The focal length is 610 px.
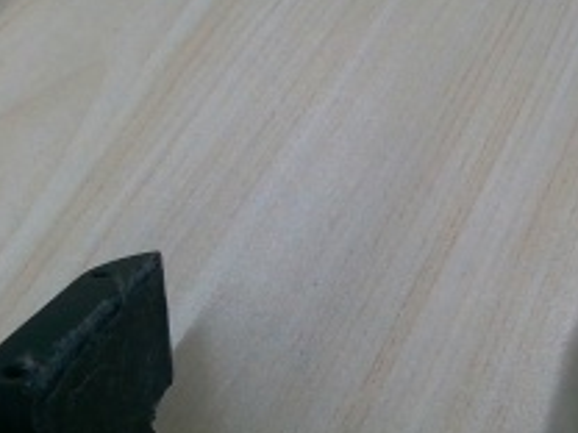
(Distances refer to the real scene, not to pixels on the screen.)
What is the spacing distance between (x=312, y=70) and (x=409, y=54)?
0.076 feet

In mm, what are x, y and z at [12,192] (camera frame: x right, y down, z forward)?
(-56, -5, 130)

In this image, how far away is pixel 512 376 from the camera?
0.101 m

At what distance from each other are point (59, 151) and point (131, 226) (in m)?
0.026

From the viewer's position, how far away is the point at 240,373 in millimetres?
106

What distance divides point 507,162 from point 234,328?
6.5 centimetres

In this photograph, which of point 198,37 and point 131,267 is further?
point 198,37

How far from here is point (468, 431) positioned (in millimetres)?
97

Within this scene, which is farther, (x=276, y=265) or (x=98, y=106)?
(x=98, y=106)

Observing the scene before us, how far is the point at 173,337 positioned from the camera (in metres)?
0.111

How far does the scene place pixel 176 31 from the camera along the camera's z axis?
0.489 ft

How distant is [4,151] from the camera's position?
135mm

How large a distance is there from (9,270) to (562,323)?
10.4cm

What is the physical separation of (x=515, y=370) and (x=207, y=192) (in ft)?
0.226

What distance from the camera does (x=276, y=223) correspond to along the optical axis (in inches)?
4.74

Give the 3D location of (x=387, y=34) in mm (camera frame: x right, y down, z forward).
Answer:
(24, -43, 144)

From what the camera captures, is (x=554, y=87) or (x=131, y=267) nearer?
(x=131, y=267)

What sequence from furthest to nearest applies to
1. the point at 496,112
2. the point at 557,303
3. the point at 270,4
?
the point at 270,4 > the point at 496,112 > the point at 557,303

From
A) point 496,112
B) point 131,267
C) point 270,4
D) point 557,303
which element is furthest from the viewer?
point 270,4

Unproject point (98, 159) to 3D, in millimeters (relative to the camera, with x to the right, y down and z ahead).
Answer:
(-39, -12, 132)

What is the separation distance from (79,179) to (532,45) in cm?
10.6

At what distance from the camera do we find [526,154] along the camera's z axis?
4.87 inches

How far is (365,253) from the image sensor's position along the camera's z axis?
11.5cm
